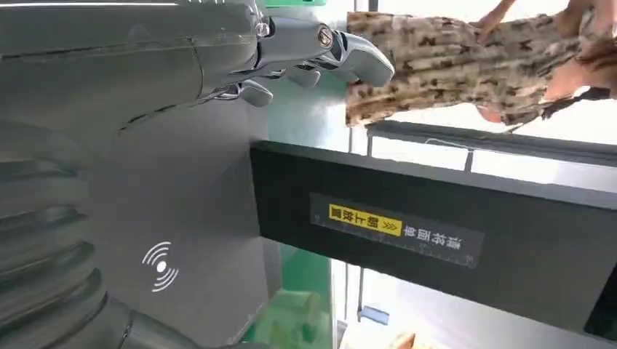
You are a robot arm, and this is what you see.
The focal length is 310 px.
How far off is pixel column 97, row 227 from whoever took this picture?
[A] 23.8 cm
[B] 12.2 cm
[A] 23.8 cm
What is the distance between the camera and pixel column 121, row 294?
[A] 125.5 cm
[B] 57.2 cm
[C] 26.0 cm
[C] 26.0 cm
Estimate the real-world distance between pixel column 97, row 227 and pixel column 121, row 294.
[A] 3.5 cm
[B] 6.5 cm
[B] 6.5 cm
